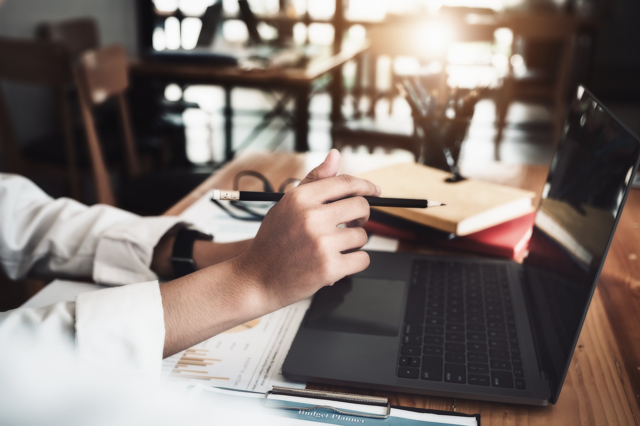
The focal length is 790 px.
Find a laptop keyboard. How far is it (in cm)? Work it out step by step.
Location: (460, 326)
Endpoints: (428, 261), (489, 384)
Size in pixels = sqrt((489 - 428)^2 + (384 - 261)^2) = 137 px
Actual size: about 11.3 cm
Distance from the camera = focal length * actual size / size in pixels = 790 * 11.3 / 137 = 65.2 cm
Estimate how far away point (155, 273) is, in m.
0.729
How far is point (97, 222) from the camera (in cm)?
74.6
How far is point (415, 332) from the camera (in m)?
0.637
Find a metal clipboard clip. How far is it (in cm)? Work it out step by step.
Location: (329, 397)
Endpoints: (264, 395), (390, 407)
Size in pixels = sqrt((390 - 264)^2 + (407 - 395)^2) = 127 px
Actual size: about 9.0 cm
Distance from the camera = focal length * actual size / size in pixels = 790 * 9.0 / 127 = 56.0 cm
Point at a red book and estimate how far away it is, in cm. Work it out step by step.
Location: (474, 242)
Endpoints: (365, 229), (528, 239)
Size in pixels = sqrt((528 - 365)^2 + (239 - 229)^2) = 163 px
Actual size: about 16.6 cm
Distance from the camera = focal length * actual size / size in pixels = 790 * 16.6 / 163 = 80.5 cm
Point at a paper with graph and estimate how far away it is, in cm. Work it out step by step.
Location: (242, 354)
Endpoints: (168, 381), (308, 306)
Size in pixels = sqrt((308 - 168)^2 + (381 - 306)^2) = 159 px
Actual size: about 12.6 cm
Distance from the camera = focal length * actual size / size in pixels = 790 * 12.6 / 159 = 62.6 cm
